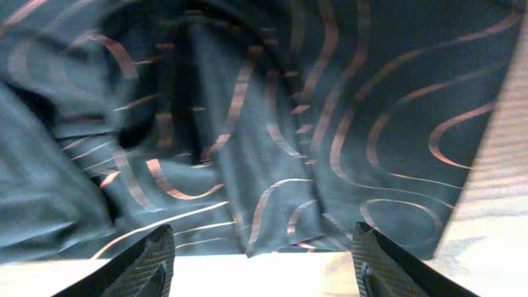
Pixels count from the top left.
[INFO] tool tip to the fabric seen at 259,123: 0.06 m
